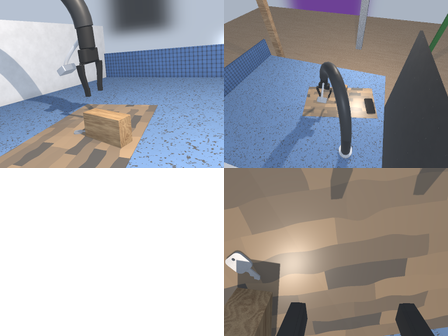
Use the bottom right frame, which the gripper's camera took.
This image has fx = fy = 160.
Question: I need the distance from the fingertips to the key at (241, 264). Tell me briefly.
Answer: Roughly 15 cm.

